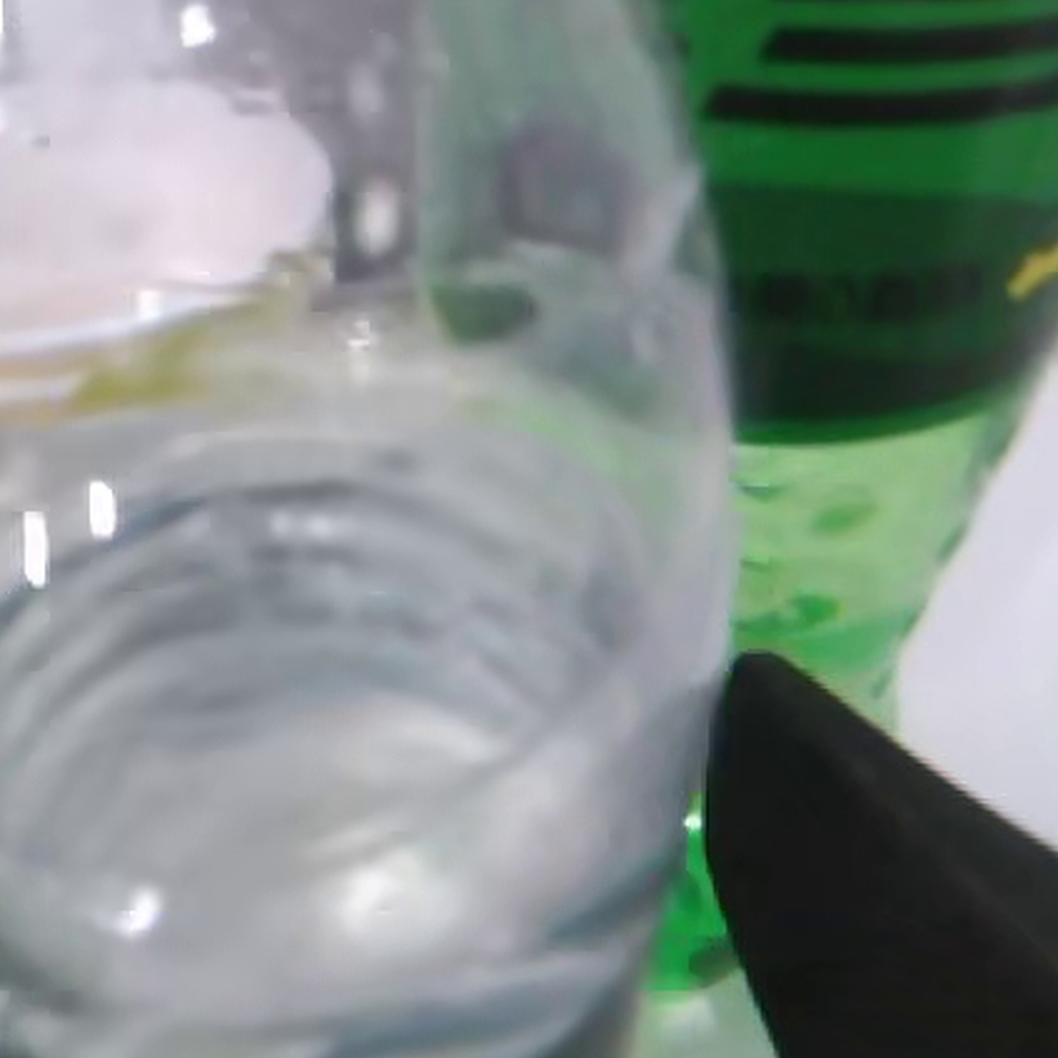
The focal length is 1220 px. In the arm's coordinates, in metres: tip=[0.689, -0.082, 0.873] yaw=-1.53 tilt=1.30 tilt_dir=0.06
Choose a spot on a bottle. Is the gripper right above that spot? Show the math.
Bottle: at (922, 121)
Going straight down, the gripper lands at: (395, 1031)
Gap right in the image ~ 0.043 m
Gap up in the image ~ 0.005 m
Image right, in the arm's axes = (cos(yaw), sin(yaw)) = (cos(-1.53), sin(-1.53)) = (0.041, -0.999)
Image up, in the arm's axes = (-sin(yaw), cos(yaw)) = (0.999, 0.041)
Move = gap right * image right + gap up * image up = 0.043 * (0.041, -0.999) + 0.005 * (0.999, 0.041) = (0.007, -0.043) m
New position = tip + move = (0.689, -0.082) + (0.007, -0.043) = (0.696, -0.125) m
Length of the move = sqrt(0.007**2 + (-0.043)**2) = 0.044 m
Lined up (within 0.02 m)? 0.044 >= 0.02, so no
